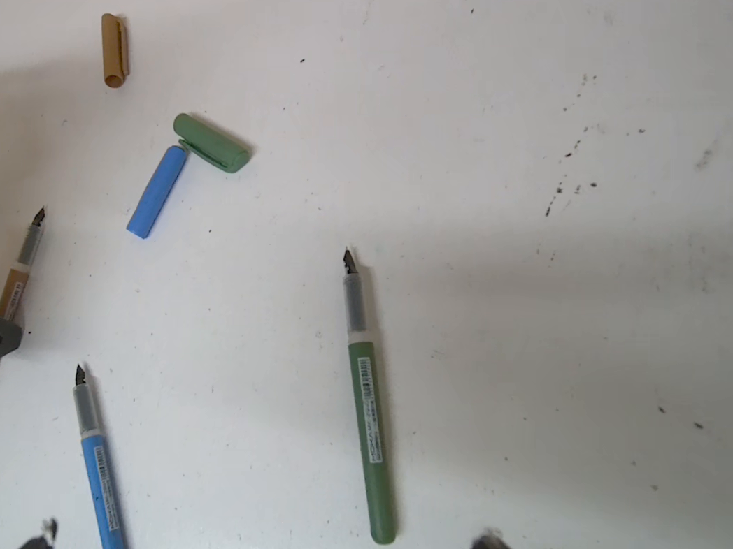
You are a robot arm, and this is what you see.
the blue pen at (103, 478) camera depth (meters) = 0.227
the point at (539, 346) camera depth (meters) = 0.215
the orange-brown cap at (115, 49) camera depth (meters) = 0.316
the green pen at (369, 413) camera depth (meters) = 0.209
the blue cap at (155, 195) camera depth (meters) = 0.271
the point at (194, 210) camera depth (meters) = 0.272
